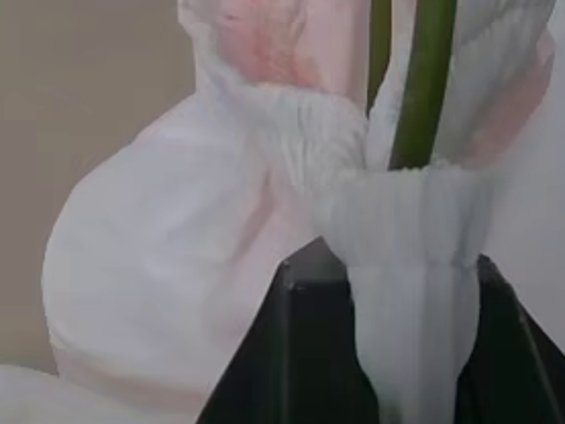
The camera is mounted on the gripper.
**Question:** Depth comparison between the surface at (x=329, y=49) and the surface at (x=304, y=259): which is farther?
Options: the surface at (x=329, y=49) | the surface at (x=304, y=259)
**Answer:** the surface at (x=329, y=49)

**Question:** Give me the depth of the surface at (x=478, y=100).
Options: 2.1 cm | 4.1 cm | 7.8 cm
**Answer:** 7.8 cm

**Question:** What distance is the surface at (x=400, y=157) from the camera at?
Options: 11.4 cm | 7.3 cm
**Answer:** 7.3 cm

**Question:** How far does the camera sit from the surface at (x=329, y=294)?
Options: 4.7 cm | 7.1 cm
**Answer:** 7.1 cm

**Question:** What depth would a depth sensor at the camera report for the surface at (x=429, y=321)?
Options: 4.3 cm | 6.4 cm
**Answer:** 6.4 cm

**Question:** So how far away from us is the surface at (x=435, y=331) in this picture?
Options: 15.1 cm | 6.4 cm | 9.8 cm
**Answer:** 6.4 cm

